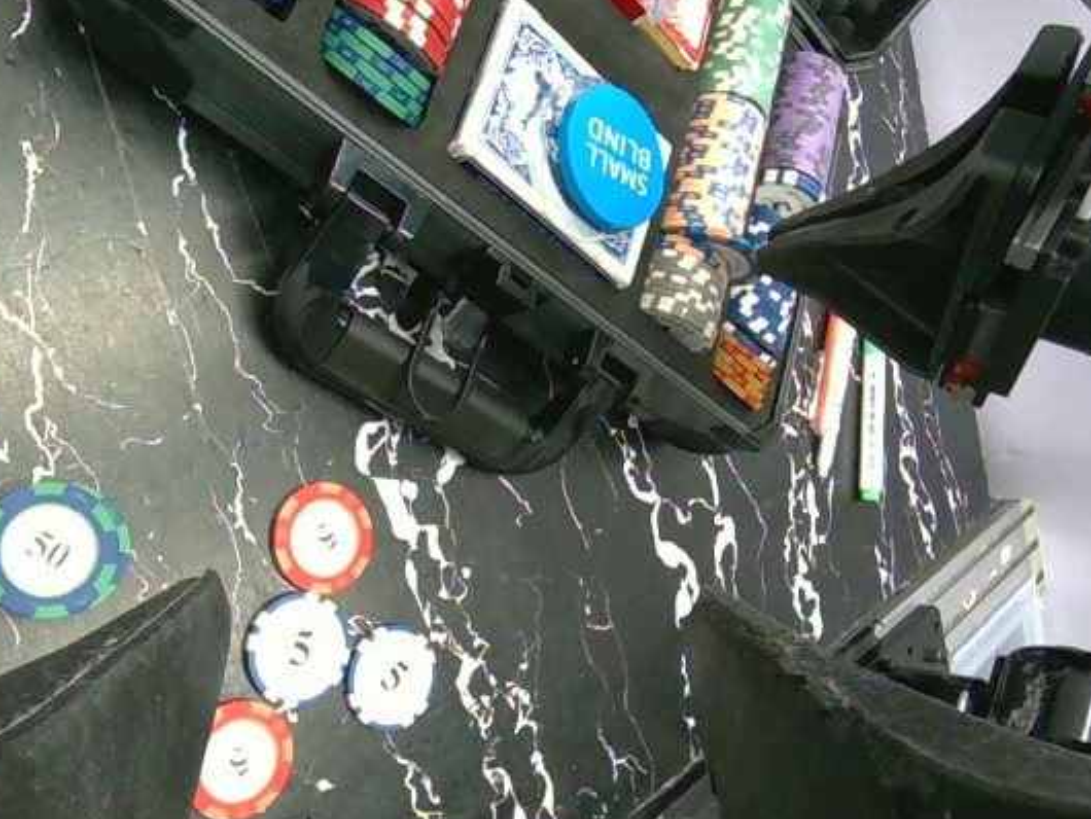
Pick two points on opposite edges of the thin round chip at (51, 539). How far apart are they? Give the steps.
Physical size ≈ 3.9 cm
Endpoints: (51, 482), (51, 618)
Size in the image = 618 - 482 = 136 px
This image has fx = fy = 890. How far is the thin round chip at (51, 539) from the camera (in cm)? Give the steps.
Distance from the camera = focal length · physical size / size in the image = 890 · 3.9 / 136 = 25.5 cm
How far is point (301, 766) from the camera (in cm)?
31.3
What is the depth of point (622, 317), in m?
0.346
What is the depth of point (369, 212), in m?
0.284
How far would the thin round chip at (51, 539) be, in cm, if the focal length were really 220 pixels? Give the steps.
Distance from the camera = focal length · physical size / size in the image = 220 · 3.9 / 136 = 6.3 cm
